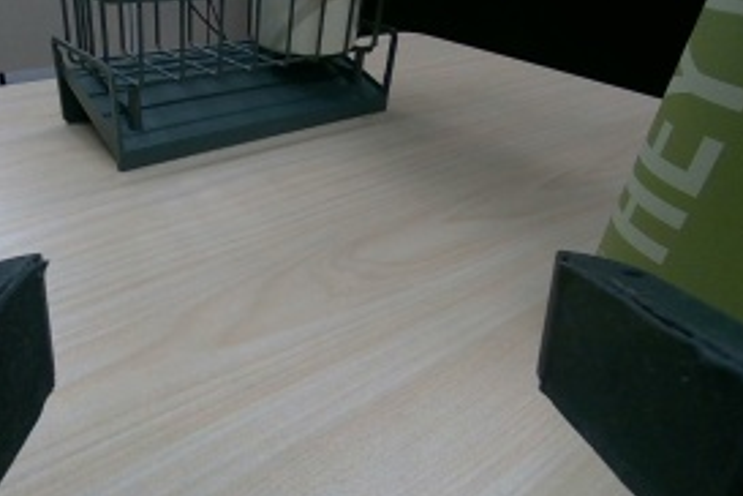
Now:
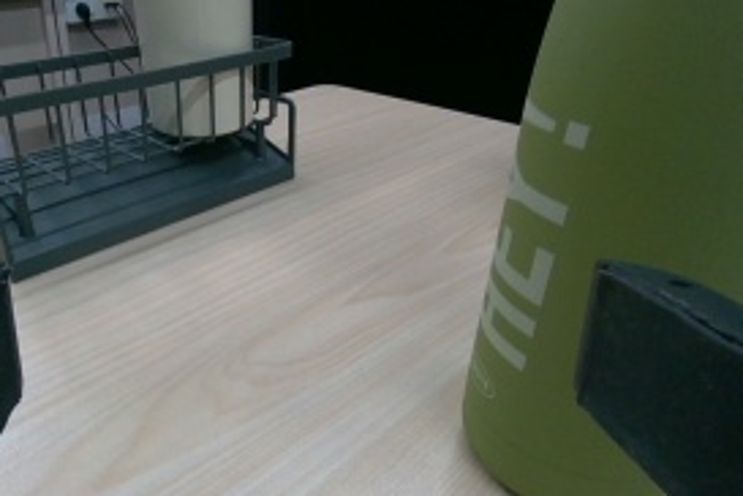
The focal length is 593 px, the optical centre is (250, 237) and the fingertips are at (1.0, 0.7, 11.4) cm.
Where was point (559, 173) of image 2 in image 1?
out of view
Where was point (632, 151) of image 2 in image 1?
out of view
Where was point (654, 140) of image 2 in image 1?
out of view
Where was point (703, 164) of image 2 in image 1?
out of view
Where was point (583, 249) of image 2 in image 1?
out of view
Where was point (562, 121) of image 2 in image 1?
out of view
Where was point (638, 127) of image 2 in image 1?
out of view
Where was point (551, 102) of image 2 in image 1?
out of view
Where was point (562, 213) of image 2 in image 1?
[742, 99]
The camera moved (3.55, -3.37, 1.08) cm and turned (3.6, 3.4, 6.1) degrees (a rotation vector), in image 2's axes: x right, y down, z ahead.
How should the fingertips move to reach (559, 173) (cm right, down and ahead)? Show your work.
Same point in image 1: out of view, so can't triangulate
Estimated depth ≈ 15.5 cm
Right of the camera = (x - centre x) × depth / focal length = (559 - 250) × 15.5 / 593 = 8.1 cm
Down from the camera = (y - centre y) × depth / focal length = (173 - 237) × 15.5 / 593 = -1.7 cm
Offset = (right, down, depth) - fingertips = (8.1, -1.7, 15.5) - (1.0, 0.7, 11.4) = (7.1, -2.4, 4.1) cm
Between the fingers? no
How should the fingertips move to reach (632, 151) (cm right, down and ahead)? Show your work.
Same point in image 1: out of view, so can't triangulate
Estimated depth ≈ 14.0 cm
Right of the camera = (x - centre x) × depth / focal length = (632 - 250) × 14.0 / 593 = 9.0 cm
Down from the camera = (y - centre y) × depth / focal length = (151 - 237) × 14.0 / 593 = -2.0 cm
Offset = (right, down, depth) - fingertips = (9.0, -2.0, 14.0) - (1.0, 0.7, 11.4) = (8.0, -2.7, 2.6) cm
Between the fingers? no
